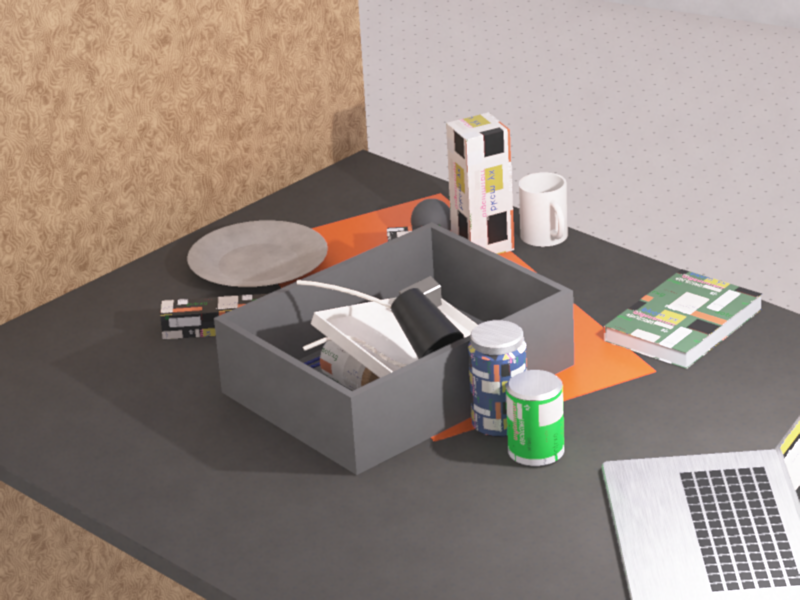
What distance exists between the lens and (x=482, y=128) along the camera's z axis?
362.6cm

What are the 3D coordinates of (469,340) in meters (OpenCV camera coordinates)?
(0.094, 0.055, 3.244)

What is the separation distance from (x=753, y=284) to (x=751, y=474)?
2072mm

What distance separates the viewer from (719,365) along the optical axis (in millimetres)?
3386

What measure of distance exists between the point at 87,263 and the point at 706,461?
3.499 ft

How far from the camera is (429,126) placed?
233.87 inches

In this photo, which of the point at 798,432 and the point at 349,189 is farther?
the point at 349,189

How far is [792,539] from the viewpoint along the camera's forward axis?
2.988 meters

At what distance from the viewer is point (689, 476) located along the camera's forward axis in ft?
10.242

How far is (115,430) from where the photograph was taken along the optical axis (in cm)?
332.2

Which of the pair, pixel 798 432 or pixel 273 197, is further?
pixel 273 197

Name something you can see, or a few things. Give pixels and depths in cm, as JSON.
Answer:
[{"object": "plate", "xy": [257, 253], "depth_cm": 374.7}, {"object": "laptop", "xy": [709, 523], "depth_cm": 302.6}]

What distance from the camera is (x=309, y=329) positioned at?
3449 millimetres

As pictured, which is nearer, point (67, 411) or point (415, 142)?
point (67, 411)

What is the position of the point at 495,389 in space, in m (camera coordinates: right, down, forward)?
(0.127, 0.119, 3.208)

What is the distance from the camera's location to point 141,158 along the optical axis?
3.705m

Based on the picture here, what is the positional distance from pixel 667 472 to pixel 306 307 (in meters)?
0.604

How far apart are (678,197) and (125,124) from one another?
7.049ft
